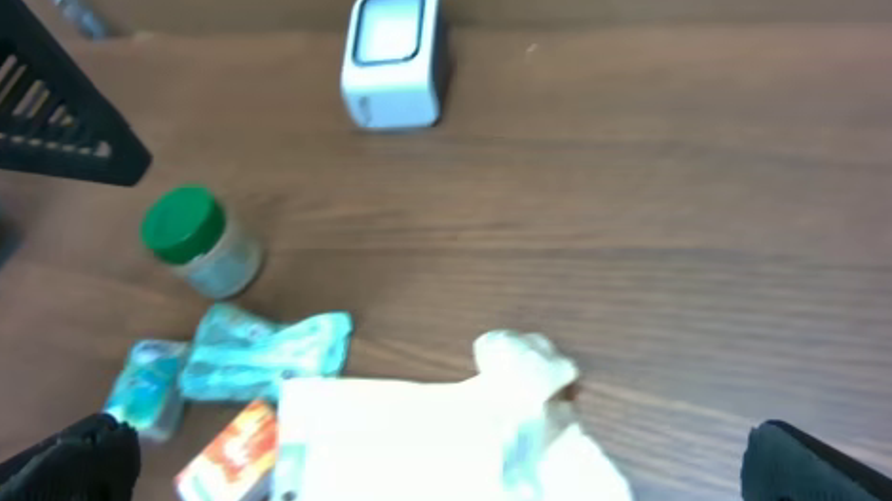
Relative to my gripper, is the jar lid located at 185,217 on the left or the right?
left
What distance along the pointing axis separates the jaws from the jar lid located at 185,217? Measure in cm.
37.3
